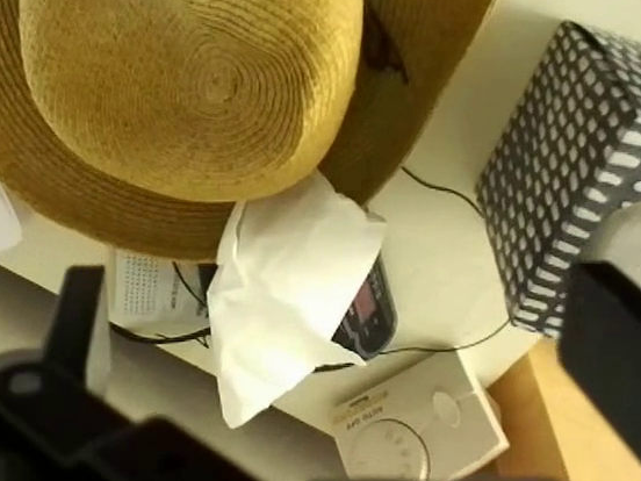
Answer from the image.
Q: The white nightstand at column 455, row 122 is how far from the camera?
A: Approx. 50.6 cm.
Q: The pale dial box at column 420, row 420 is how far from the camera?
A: Approx. 56.8 cm.
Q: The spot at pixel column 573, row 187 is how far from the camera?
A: Approx. 39.6 cm.
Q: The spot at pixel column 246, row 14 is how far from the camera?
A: Approx. 36.4 cm.
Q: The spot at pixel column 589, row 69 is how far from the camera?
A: Approx. 42.1 cm.
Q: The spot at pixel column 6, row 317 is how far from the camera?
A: Approx. 56.9 cm.
